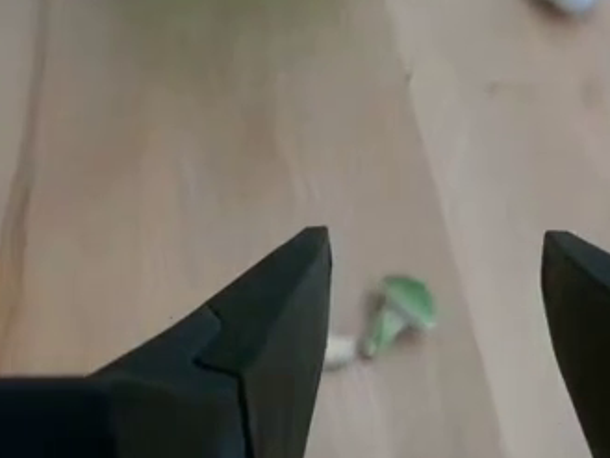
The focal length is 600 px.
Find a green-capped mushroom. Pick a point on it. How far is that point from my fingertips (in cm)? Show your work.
Where the fingertips would meet: at (440, 253), depth: about 10.9 cm
Green-capped mushroom: at (406, 312), depth: about 24.5 cm
Ahead = object depth - fingertip depth = 24.5 - 10.9 = 13.6 cm
Right of the fingertips: about 0.0 cm
Down from the fingertips: about 4.8 cm
Straight-line distance = sqrt(ahead^2 + right^2 + down^2) = sqrt(13.6^2 + 0.0^2 + 4.8^2) = 14.4 cm
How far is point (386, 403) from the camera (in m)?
0.247
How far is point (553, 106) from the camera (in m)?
0.350
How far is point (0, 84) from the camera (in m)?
0.288
